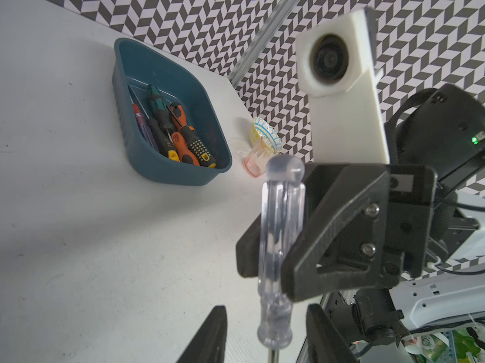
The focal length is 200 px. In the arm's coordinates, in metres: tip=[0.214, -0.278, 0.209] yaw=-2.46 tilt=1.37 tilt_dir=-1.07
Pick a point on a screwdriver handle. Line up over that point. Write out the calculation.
Screwdriver handle: pixel (277, 214)
Spot straight below the gripper: (252, 305)
Gap right in the picture ≈ -0.015 m, after correcting for the viewing angle (in raw pixels, the point is right of the landing spot)
Gap up in the picture ≈ 0.023 m
Picture right, in the arm's axes = (cos(yaw), sin(yaw)) = (cos(-2.46), sin(-2.46)) = (-0.777, -0.630)
Picture up, in the arm's axes = (-sin(yaw), cos(yaw)) = (0.630, -0.777)
Move = gap right × picture right + gap up × picture up = -0.015 × (-0.777, -0.630) + 0.023 × (0.630, -0.777) = (0.026, -0.008) m
Goal = tip + move = (0.214, -0.278) + (0.026, -0.008) = (0.240, -0.286) m
Distance to move = √(0.026² + (-0.008)²) = 0.027 m
Lined up already (within 0.02 m)? 0.027 ≥ 0.02, so no
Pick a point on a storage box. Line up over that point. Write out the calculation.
Storage box: pixel (144, 157)
Spot straight below the gripper: (252, 305)
Gap right in the picture ≈ -0.073 m
Gap up in the picture ≈ 0.205 m
Picture right, in the arm's axes = (cos(yaw), sin(yaw)) = (cos(-2.46), sin(-2.46)) = (-0.777, -0.630)
Picture up, in the arm's axes = (-sin(yaw), cos(yaw)) = (0.630, -0.777)
Move = gap right × picture right + gap up × picture up = -0.073 × (-0.777, -0.630) + 0.205 × (0.630, -0.777) = (0.186, -0.113) m
Goal = tip + move = (0.214, -0.278) + (0.186, -0.113) = (0.400, -0.391) m
Distance to move = √(0.186² + (-0.113)²) = 0.218 m
Lined up already (within 0.02 m)? 0.218 ≥ 0.02, so no
